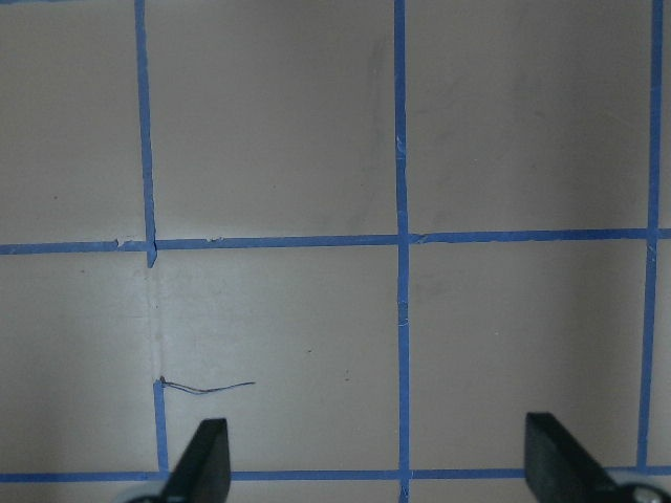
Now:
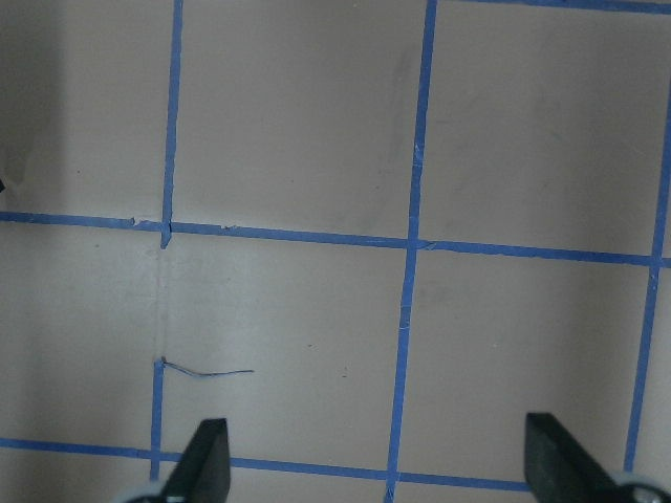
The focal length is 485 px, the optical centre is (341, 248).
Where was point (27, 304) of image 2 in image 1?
[18, 337]
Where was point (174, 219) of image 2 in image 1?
[158, 237]
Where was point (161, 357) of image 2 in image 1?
[160, 378]
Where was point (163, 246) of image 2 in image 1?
[149, 265]
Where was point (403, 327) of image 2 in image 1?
[401, 324]
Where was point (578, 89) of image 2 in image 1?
[558, 65]
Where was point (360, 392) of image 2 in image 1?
[364, 394]
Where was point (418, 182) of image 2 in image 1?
[404, 176]
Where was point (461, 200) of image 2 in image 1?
[449, 190]
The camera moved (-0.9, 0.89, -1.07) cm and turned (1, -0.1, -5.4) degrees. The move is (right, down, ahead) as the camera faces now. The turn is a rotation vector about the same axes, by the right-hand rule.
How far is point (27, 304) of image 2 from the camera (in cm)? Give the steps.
Match in image 1: (18, 337)
Lens distortion: small
Corrected for the turn = (18, 337) rotated by (-1, 0.1, 5.4) degrees = (11, 315)
Shift in x = 11 − 27 = -16 px
Pixels from centre = 11 − 341 = -330 px
Depth = (focal length × move right − pixels from centre × move ahead) ÷ shift = (485 × (-0.9) − (-330) × (-1.07)) ÷ (-16) = (-436.5 − 353.1) ÷ (-16) = -789.6 ÷ (-16) = 49.4 cm
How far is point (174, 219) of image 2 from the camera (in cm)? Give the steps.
Match in image 1: (158, 237)
Lens distortion: small
Corrected for the turn = (158, 237) rotated by (-1, 0.1, 5.4) degrees = (161, 228)
Shift in x = 161 − 174 = -13 px
Pixels from centre = 161 − 341 = -180 px
Depth = (focal length × move right − pixels from centre × move ahead) ÷ shift = (485 × (-0.9) − (-180) × (-1.07)) ÷ (-13) = (-436.5 − 192.6) ÷ (-13) = -629.1 ÷ (-13) = 48.4 cm
